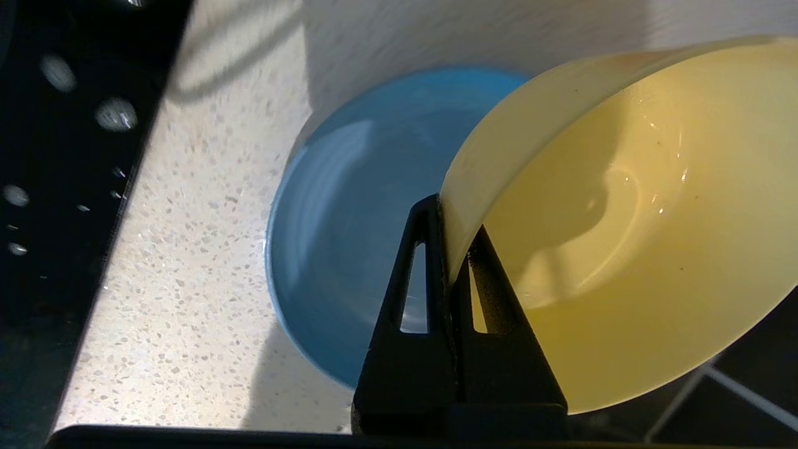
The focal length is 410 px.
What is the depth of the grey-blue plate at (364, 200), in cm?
22.3
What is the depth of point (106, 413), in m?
0.252
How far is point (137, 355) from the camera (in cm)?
24.4
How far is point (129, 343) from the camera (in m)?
0.241
